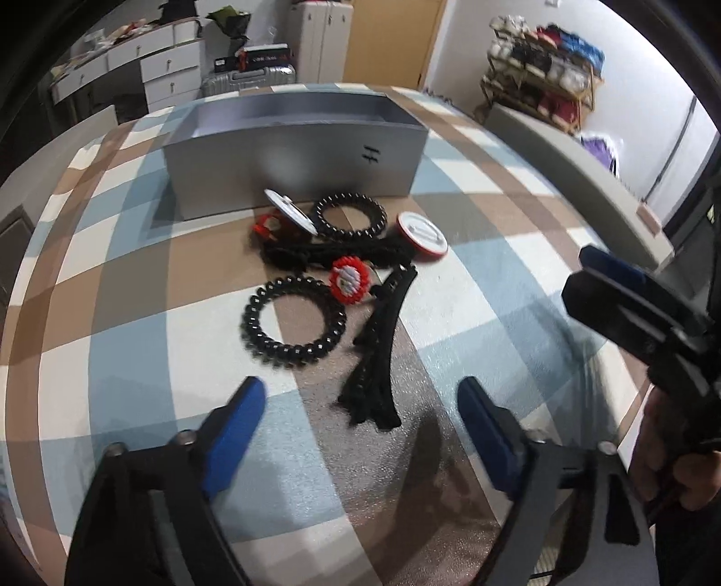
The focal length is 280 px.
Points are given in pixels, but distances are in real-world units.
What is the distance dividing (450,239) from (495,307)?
62 millimetres

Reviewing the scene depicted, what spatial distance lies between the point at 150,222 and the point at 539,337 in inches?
11.82

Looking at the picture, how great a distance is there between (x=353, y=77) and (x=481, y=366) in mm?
2377

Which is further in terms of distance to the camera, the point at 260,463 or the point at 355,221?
the point at 355,221

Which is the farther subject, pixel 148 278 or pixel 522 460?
pixel 148 278

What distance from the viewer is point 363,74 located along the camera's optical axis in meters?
1.620

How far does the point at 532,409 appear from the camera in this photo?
0.431 feet

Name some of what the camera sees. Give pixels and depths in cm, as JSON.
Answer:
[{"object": "red beaded brooch", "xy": [349, 281], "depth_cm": 13.4}, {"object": "silver box", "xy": [293, 149], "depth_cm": 15.3}, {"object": "black hair clip", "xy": [378, 356], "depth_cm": 12.7}]

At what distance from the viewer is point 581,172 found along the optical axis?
0.289 m

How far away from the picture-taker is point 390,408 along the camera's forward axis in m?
0.118

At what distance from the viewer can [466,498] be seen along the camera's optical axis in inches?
4.03

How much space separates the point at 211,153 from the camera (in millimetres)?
134

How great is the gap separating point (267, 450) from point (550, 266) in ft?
0.829

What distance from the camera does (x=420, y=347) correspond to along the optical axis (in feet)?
0.471

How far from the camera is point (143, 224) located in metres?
0.162

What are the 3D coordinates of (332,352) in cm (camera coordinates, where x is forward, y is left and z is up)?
(13.5, 1.4, -2.2)

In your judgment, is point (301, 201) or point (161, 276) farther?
point (301, 201)

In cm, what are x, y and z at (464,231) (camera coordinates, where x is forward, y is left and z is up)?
(20.4, -8.2, 6.1)
